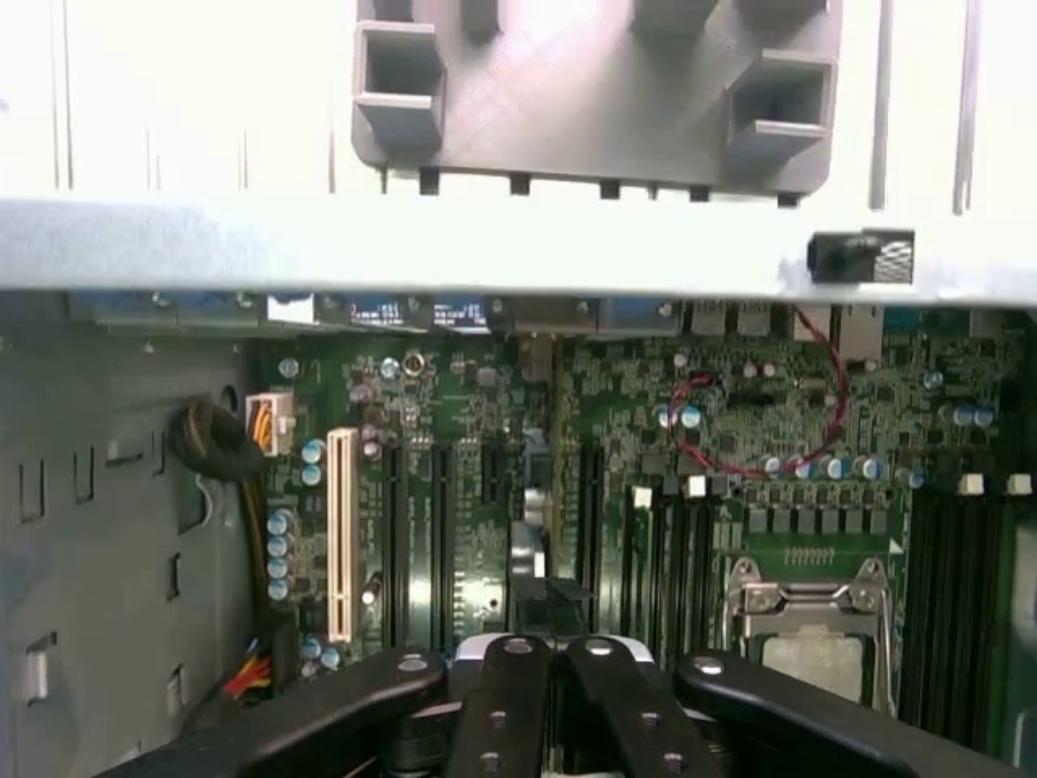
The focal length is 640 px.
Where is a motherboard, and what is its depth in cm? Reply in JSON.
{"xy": [721, 477], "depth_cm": 25.1}
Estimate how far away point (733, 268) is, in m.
0.12
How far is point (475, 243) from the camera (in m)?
0.11
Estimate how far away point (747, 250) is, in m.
0.12
